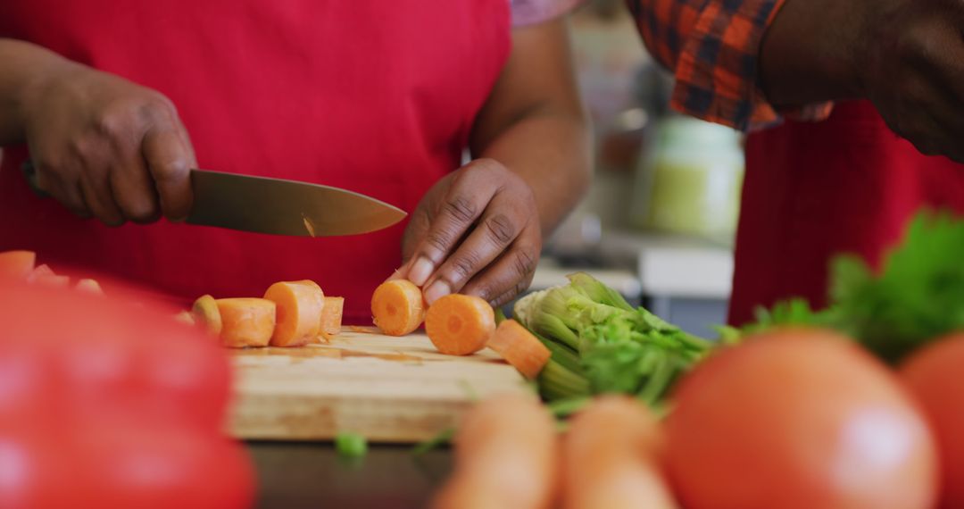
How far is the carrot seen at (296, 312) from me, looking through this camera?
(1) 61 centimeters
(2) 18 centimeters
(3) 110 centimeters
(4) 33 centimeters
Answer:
3
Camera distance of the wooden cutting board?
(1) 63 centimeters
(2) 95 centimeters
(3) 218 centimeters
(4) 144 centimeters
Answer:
2
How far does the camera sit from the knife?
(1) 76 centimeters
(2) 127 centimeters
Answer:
2
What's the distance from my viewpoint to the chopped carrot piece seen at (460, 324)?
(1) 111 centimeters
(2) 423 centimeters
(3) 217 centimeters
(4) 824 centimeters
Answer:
1
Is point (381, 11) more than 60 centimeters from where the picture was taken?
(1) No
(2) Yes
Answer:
2
